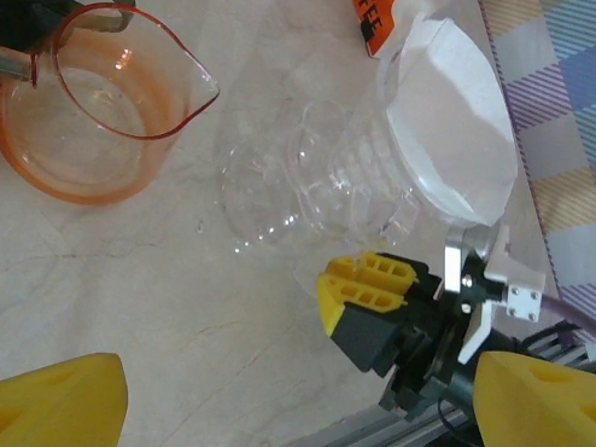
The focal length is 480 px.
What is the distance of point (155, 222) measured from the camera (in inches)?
12.47

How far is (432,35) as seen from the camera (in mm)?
234

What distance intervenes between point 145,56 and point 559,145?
2.284ft

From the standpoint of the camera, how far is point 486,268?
0.250 meters

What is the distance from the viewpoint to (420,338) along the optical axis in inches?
11.27

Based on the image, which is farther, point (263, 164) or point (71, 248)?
point (263, 164)

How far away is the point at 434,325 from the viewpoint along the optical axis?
0.288m

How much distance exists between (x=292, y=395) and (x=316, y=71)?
0.974 ft

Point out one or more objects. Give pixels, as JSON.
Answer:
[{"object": "clear dripper", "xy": [315, 179]}]

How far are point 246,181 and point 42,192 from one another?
149 mm

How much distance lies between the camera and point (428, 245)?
52.0cm

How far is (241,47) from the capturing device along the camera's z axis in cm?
40.4

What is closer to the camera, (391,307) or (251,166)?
(391,307)

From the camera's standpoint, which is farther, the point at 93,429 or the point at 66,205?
the point at 66,205

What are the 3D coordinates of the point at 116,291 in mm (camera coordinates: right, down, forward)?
(-111, 42, 291)

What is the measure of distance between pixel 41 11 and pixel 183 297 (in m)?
0.205

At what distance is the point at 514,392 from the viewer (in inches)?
3.13

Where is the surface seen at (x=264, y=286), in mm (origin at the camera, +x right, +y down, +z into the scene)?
(-25, 48, 365)
